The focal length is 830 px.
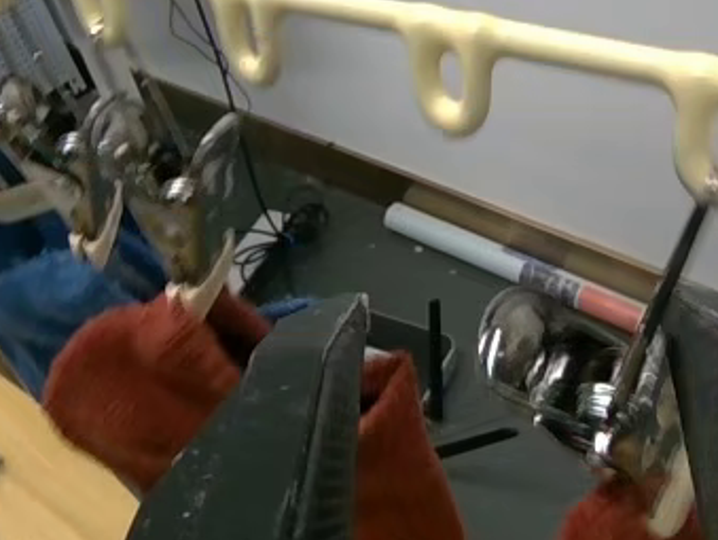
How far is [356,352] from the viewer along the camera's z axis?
0.093 metres

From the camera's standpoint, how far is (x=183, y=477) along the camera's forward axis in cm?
7.0

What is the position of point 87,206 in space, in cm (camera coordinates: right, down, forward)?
(-6.8, -1.6, 21.5)

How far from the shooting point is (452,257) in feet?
4.216

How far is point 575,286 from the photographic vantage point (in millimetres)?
1180

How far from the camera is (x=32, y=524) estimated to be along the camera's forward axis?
0.380 m

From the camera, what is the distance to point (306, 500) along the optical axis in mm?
67

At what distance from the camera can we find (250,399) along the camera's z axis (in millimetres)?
77

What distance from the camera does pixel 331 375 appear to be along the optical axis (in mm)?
81

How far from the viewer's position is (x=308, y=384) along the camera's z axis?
78 mm
